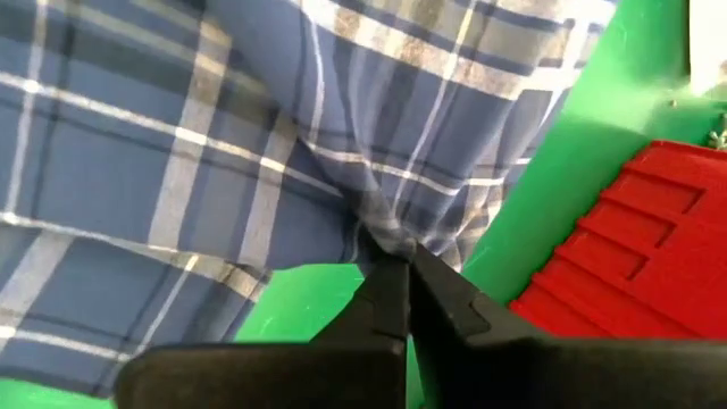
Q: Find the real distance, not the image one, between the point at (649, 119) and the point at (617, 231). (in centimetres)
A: 11.1 cm
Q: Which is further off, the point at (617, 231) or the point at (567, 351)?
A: the point at (617, 231)
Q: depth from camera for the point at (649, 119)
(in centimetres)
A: 32.0 cm
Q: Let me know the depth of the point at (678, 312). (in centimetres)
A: 23.4 cm
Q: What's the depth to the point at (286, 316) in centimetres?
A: 22.6 cm
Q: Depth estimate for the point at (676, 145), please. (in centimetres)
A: 30.1 cm
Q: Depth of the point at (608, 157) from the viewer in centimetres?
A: 31.5 cm
